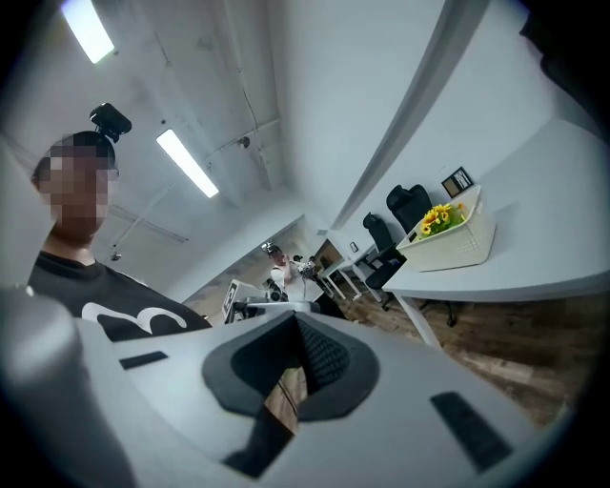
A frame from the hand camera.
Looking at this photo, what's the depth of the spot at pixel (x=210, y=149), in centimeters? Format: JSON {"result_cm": 157.6}
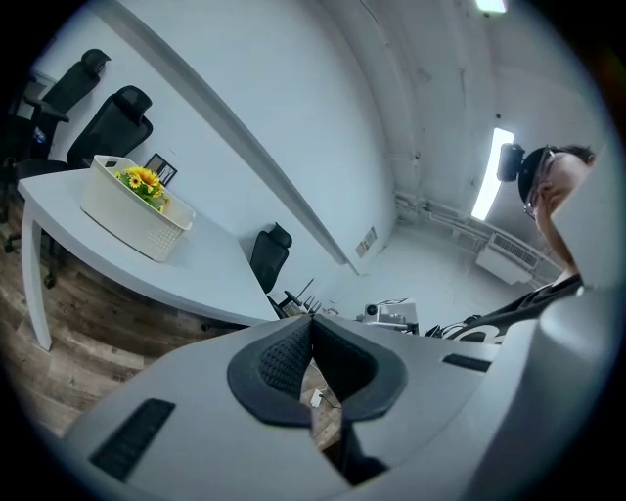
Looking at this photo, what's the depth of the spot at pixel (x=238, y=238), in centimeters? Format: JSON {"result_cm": 126.2}
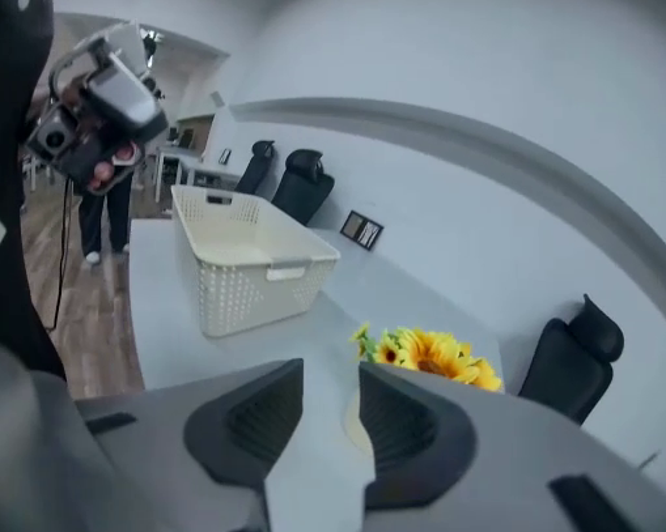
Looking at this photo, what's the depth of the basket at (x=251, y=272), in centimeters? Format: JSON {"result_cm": 22.8}
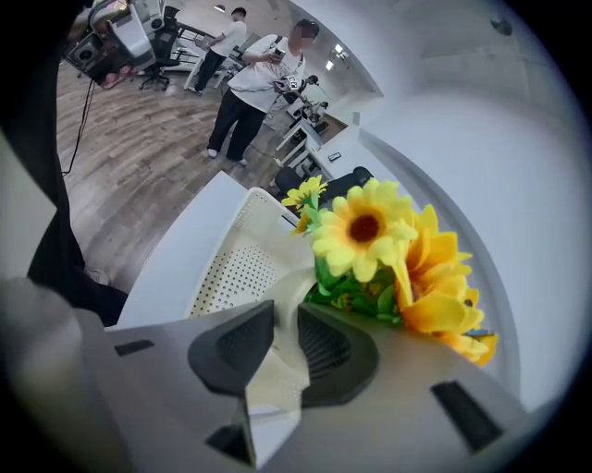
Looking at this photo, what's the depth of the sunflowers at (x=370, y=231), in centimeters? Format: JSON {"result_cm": 8.5}
